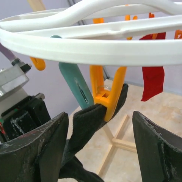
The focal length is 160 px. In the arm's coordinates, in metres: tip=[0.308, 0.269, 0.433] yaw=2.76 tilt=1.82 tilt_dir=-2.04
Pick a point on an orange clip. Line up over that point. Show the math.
Orange clip: pixel (107, 93)
Where the gripper would land: (100, 114)
Gap right in the image ~ 0.013 m
Gap up in the image ~ 0.006 m
Image right, in the arm's axes = (cos(yaw), sin(yaw)) = (cos(2.76), sin(2.76)) = (-0.928, 0.372)
Image up, in the arm's axes = (-sin(yaw), cos(yaw)) = (-0.372, -0.928)
Move = gap right * image right + gap up * image up = 0.013 * (-0.928, 0.372) + 0.006 * (-0.372, -0.928) = (-0.014, -0.001) m
New position = tip + move = (0.308, 0.269) + (-0.014, -0.001) = (0.294, 0.268) m
Length of the move = sqrt((-0.014)**2 + (-0.001)**2) = 0.014 m
Lined up already (within 0.02 m)? 0.014 < 0.02, so yes
